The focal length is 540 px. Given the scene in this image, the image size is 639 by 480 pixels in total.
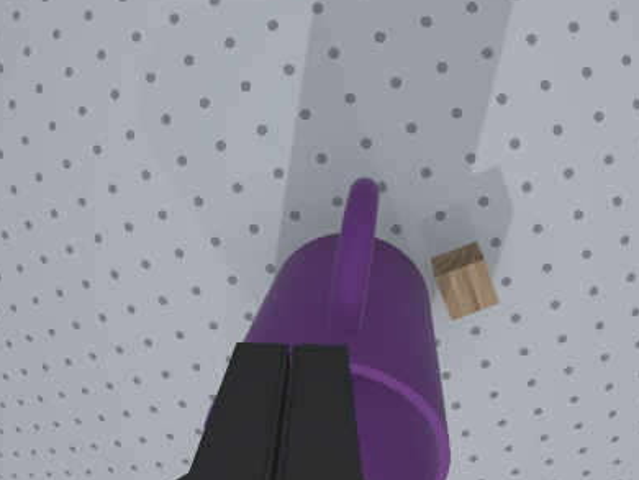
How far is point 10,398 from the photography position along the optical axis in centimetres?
30.1

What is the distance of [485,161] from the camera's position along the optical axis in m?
0.21

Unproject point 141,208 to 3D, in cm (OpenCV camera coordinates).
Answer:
(-8.4, -1.4, 24.2)

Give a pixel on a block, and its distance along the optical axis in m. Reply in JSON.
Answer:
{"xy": [464, 280], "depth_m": 0.211}

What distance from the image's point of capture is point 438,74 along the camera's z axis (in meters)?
0.21

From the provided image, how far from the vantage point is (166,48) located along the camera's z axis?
21.6 centimetres

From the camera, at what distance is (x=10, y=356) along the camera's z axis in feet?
0.94

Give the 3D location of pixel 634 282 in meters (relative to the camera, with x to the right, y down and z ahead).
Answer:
(0.149, 0.023, 0.224)

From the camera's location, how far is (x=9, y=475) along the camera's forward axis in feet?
1.09

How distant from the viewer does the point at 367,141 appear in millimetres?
219

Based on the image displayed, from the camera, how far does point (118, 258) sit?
25.3 cm

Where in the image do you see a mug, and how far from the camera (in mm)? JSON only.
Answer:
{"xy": [372, 346], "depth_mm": 147}
